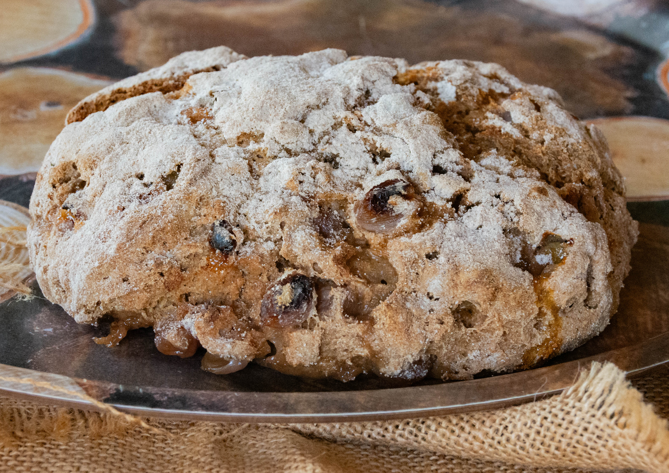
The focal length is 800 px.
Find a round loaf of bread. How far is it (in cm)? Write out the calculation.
Pixel: (332, 215)
Edges: (33, 196), (632, 234)
Apparent size = sqrt((632 - 33)^2 + (234 - 196)^2) = 600 px
Physical size ≈ 18.4 cm
Distance from the camera = focal length * physical size / apparent size = 800 * 18.4 / 600 = 24.5 cm
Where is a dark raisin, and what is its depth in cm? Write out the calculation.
Pixel: (287, 301)
Edges: (263, 324), (310, 279)
Apparent size = sqrt((310 - 263)^2 + (324 - 279)^2) = 65 px
Physical size ≈ 1.9 cm
Distance from the camera = focal length * physical size / apparent size = 800 * 1.9 / 65 = 23.4 cm
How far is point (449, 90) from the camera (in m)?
0.28
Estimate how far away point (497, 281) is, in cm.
23.6
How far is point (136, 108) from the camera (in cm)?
26.8
